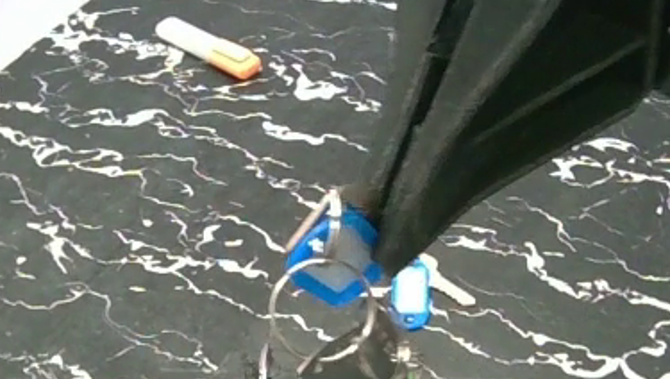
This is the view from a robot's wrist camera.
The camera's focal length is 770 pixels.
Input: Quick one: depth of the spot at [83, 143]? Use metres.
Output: 0.597 metres
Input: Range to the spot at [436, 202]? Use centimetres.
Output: 18.5 centimetres
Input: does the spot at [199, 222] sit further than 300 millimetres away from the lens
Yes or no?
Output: Yes
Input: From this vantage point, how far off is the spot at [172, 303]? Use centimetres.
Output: 47.0 centimetres
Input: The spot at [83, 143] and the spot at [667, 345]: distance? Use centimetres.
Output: 43.1 centimetres
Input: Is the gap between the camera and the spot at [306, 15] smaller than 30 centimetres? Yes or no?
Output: No
